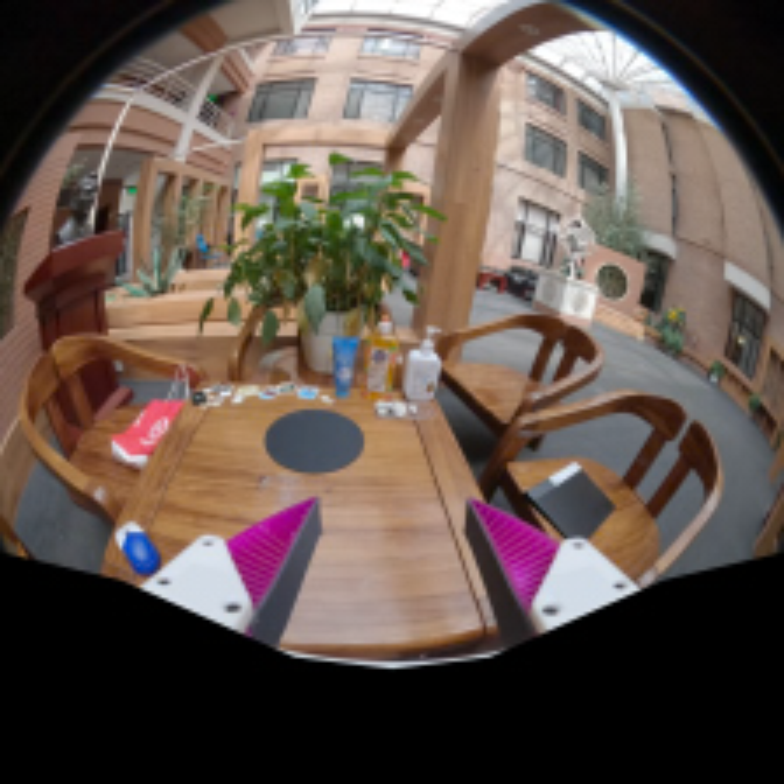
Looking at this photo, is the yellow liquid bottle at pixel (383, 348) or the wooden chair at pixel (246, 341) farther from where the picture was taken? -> the wooden chair
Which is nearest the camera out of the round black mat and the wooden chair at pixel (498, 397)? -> the round black mat
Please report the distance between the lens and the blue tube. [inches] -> 29.2 in
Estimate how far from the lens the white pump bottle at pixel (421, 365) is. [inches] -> 30.6 in
